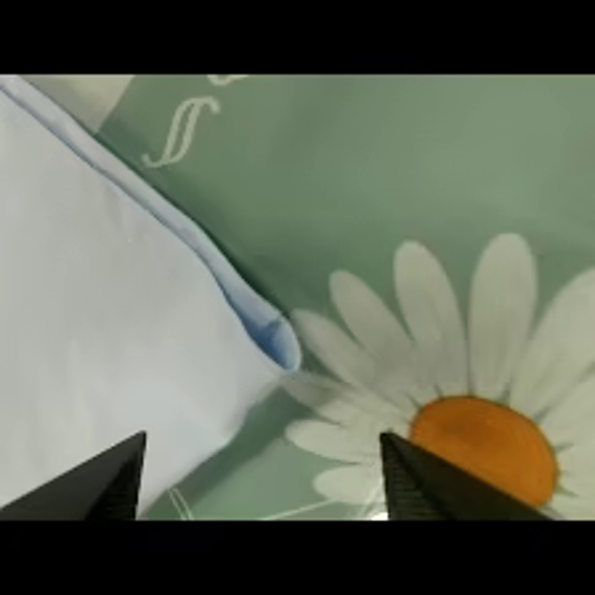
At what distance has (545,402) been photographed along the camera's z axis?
0.162 m

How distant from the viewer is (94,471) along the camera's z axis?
0.158 m

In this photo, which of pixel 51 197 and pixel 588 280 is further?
pixel 51 197

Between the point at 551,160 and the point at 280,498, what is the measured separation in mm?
157

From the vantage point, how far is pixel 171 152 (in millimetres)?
187

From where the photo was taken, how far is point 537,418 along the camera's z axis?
0.166 m

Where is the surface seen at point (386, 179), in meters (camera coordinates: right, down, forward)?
(0.033, -0.039, 0.155)

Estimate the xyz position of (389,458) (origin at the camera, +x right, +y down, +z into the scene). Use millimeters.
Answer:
(40, 39, 187)

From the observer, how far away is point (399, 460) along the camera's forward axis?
6.97 inches

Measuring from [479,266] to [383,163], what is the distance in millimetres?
36

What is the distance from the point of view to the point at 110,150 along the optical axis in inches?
7.90

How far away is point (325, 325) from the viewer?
0.188 m

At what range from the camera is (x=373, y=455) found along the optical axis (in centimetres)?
20.2

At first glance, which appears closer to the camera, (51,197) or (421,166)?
(421,166)

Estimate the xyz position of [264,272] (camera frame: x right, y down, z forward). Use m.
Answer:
(0.002, -0.018, 0.190)

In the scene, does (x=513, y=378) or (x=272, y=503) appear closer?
(x=513, y=378)

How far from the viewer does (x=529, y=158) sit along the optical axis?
0.135 metres

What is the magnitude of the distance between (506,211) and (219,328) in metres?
0.103

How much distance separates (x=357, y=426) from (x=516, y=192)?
0.091 m

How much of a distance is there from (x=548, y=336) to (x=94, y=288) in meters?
0.163

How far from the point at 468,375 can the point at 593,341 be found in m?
0.033
